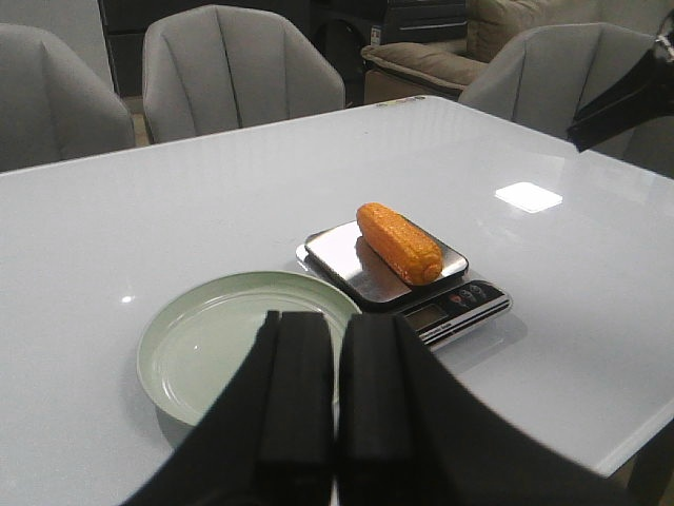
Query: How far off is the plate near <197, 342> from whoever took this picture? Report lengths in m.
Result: 0.469 m
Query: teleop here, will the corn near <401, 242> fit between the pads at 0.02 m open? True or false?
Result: False
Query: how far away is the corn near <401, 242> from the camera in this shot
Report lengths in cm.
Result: 50.2 cm
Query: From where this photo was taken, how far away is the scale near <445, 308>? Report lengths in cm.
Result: 50.1 cm
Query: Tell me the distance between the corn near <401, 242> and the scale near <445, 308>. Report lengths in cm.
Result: 7.6 cm
